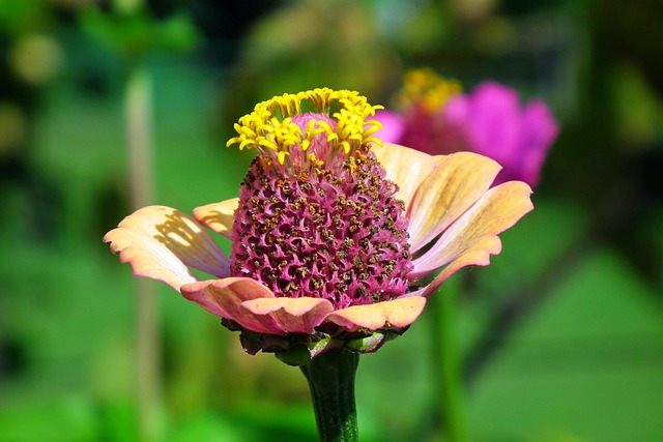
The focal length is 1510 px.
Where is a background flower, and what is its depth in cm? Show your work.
Position in the image: (471, 123)
Opposite edges: (380, 111), (552, 142)
Span in pixels = √((552 - 380)² + (142 - 111)²) = 175 px
Actual span ≈ 3.6 cm
Depth = focal length · actual span / span in pixels = 1510 · 3.6 / 175 = 31.1 cm
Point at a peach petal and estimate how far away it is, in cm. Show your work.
Position in the image: (166, 246)
Opposite edges: (110, 231), (229, 265)
Span in pixels = √((229 - 110)² + (265 - 231)²) = 124 px
Actual span ≈ 1.7 cm
Depth = focal length · actual span / span in pixels = 1510 · 1.7 / 124 = 20.7 cm
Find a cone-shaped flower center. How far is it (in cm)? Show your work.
Position in the image: (318, 205)
Opposite edges: (287, 95), (349, 304)
Span in pixels = √((349 - 287)² + (304 - 95)²) = 218 px
Actual span ≈ 2.9 cm
Depth = focal length · actual span / span in pixels = 1510 · 2.9 / 218 = 20.1 cm
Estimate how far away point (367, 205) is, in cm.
20.0
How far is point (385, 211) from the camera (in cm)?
20.1
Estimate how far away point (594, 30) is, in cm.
43.6
